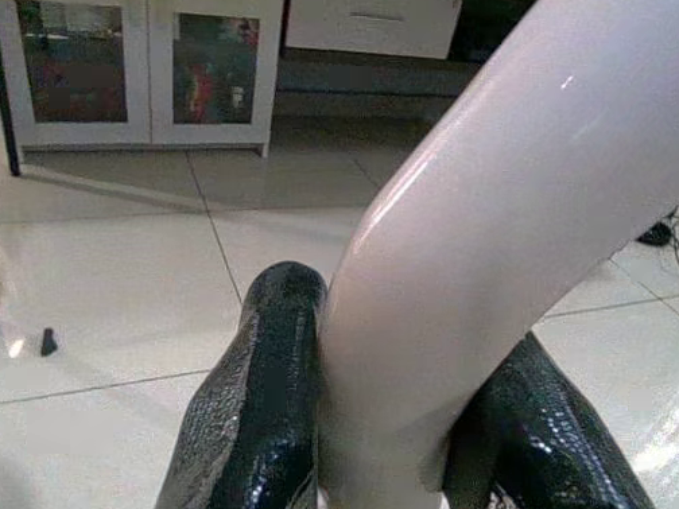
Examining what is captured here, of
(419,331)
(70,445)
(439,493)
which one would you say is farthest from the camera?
(70,445)

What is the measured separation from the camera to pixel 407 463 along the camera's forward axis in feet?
0.238

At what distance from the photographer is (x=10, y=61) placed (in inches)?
43.76

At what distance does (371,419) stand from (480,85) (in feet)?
0.137

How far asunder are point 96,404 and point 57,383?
0.073m

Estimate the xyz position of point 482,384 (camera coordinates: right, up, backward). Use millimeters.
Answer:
(17, -15, -64)

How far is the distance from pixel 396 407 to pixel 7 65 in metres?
1.320

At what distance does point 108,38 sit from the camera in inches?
46.10

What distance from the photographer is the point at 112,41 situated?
1.177m

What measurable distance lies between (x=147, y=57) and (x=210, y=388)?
1315mm

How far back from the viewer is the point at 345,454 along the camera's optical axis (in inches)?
2.82

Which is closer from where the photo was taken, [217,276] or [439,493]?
[439,493]

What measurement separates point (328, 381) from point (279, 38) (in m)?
1.342

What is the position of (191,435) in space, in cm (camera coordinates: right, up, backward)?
(-1.6, -2.0, -6.0)

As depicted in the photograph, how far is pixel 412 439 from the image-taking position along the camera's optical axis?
6.9 cm

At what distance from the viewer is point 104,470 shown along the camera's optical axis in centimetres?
72.2

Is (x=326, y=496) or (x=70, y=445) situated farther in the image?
(x=70, y=445)

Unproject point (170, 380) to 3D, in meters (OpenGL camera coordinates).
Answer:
(-0.264, -0.196, -0.844)

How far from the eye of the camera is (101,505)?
687 mm

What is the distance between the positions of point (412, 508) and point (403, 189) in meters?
0.050

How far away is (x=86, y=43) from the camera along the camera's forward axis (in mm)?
1162

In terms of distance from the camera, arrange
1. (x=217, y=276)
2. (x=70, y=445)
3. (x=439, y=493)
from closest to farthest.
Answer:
(x=439, y=493), (x=70, y=445), (x=217, y=276)

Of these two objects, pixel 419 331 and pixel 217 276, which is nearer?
pixel 419 331
